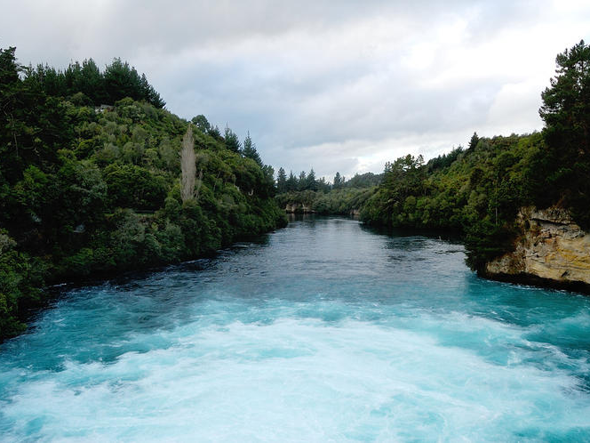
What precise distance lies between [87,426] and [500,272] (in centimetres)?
3191

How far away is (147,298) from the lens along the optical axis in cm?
2888

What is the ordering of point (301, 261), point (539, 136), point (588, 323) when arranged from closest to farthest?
point (588, 323)
point (539, 136)
point (301, 261)

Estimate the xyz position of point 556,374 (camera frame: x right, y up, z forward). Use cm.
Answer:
(1182, -689, 1610)

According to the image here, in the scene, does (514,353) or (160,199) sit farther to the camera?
(160,199)

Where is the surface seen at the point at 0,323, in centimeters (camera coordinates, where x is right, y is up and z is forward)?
(-1518, -525, 1938)

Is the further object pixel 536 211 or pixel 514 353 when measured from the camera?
pixel 536 211

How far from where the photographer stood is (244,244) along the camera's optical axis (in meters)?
59.6

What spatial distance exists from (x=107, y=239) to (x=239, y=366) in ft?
77.9

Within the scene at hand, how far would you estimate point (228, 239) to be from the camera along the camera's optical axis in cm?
5745

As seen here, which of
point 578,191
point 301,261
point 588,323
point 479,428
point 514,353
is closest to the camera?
point 479,428

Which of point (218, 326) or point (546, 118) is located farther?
point (546, 118)

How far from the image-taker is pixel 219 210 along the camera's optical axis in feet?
184

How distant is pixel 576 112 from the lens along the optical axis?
27761mm

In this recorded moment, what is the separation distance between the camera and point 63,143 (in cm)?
3981

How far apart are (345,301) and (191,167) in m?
31.5

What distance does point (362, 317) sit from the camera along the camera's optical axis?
80.0 feet

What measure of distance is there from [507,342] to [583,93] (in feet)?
71.4

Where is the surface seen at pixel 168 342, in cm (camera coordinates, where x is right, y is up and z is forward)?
(-713, -680, 2087)

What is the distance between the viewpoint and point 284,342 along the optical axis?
20468mm

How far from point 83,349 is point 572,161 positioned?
35114 millimetres

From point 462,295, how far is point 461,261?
1530 centimetres

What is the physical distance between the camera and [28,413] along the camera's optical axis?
46.3 feet
